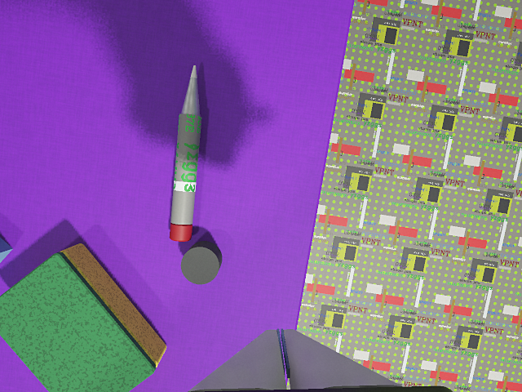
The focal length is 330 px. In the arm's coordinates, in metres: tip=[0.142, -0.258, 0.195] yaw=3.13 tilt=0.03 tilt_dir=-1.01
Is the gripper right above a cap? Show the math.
Cap: at (201, 262)
Where the gripper would land: (271, 258)
Error right in the picture: about -0.052 m
Error up in the picture: about 0.003 m
Picture right, in the arm's axes = (cos(yaw), sin(yaw)) = (cos(3.13), sin(3.13)) = (-1.000, 0.012)
Picture up, in the arm's axes = (-sin(yaw), cos(yaw)) = (-0.012, -1.000)
Move = error right * picture right + error up * picture up = -0.052 * (-1.000, 0.012) + 0.003 * (-0.012, -1.000) = (0.052, -0.004) m
Target = tip + move = (0.142, -0.258) + (0.052, -0.004) = (0.194, -0.262) m
Length of the move = sqrt(0.052^2 + (-0.004)^2) = 0.052 m
Lined up (within 0.02 m)? 0.052 >= 0.02, so no
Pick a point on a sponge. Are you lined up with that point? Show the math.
Sponge: at (78, 327)
Where the gripper would land: (271, 258)
Error right in the picture: about -0.139 m
Error up in the picture: about -0.039 m
Picture right, in the arm's axes = (cos(yaw), sin(yaw)) = (cos(3.13), sin(3.13)) = (-1.000, 0.012)
Picture up, in the arm's axes = (-sin(yaw), cos(yaw)) = (-0.012, -1.000)
Move = error right * picture right + error up * picture up = -0.139 * (-1.000, 0.012) + (-0.039) * (-0.012, -1.000) = (0.139, 0.037) m
Target = tip + move = (0.142, -0.258) + (0.139, 0.037) = (0.281, -0.221) m
Length of the move = sqrt(0.139^2 + 0.037^2) = 0.144 m
Lined up (within 0.02 m)? 0.144 >= 0.02, so no
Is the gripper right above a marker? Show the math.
Marker: at (186, 164)
Where the gripper would land: (271, 258)
Error right in the picture: about -0.062 m
Error up in the picture: about 0.076 m
Picture right, in the arm's axes = (cos(yaw), sin(yaw)) = (cos(3.13), sin(3.13)) = (-1.000, 0.012)
Picture up, in the arm's axes = (-sin(yaw), cos(yaw)) = (-0.012, -1.000)
Move = error right * picture right + error up * picture up = -0.062 * (-1.000, 0.012) + 0.076 * (-0.012, -1.000) = (0.061, -0.077) m
Target = tip + move = (0.142, -0.258) + (0.061, -0.077) = (0.203, -0.335) m
Length of the move = sqrt(0.061^2 + (-0.077)^2) = 0.098 m
Lined up (within 0.02 m)? 0.098 >= 0.02, so no
